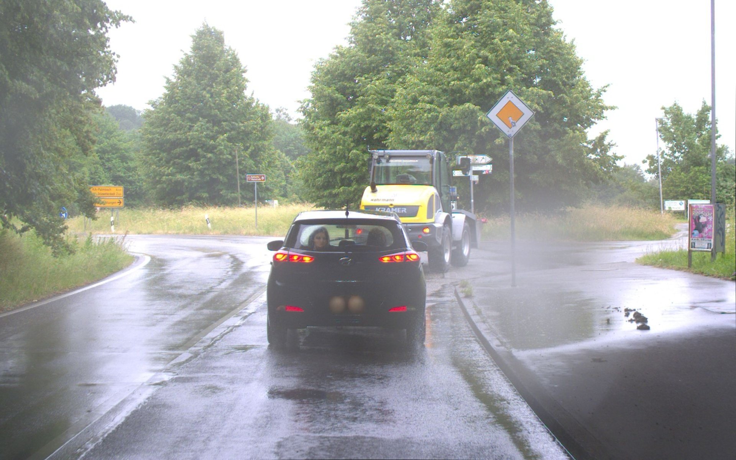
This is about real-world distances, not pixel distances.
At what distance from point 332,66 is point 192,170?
18.0 metres

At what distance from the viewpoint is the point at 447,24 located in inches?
2439

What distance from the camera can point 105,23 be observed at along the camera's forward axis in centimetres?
2061

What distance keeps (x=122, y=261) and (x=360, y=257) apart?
50.9ft

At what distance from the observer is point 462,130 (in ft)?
167

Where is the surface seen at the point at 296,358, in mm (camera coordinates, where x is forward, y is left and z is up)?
(13176, 698, -1324)

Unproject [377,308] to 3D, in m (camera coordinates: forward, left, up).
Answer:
(13.35, -0.12, -0.84)

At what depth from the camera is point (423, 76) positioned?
52277 mm

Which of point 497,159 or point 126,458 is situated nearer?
point 126,458

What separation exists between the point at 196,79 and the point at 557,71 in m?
30.7

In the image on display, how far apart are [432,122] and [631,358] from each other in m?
39.9

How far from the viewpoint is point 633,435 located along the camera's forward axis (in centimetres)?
814

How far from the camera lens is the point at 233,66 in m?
77.6

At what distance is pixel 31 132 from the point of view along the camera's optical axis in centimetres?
2136

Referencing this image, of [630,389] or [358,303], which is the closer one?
[630,389]

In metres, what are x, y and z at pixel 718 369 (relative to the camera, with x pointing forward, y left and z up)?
(11.12, -2.99, -1.21)

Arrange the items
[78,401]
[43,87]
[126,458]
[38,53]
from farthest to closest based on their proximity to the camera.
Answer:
[38,53] → [43,87] → [78,401] → [126,458]

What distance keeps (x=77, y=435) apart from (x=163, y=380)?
277 cm

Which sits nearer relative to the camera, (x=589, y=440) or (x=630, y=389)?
(x=589, y=440)

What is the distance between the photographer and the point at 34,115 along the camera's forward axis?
2091cm

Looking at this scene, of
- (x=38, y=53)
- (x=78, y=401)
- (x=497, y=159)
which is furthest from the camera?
(x=497, y=159)

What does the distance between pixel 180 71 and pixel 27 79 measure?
2345 inches

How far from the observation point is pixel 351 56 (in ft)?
204
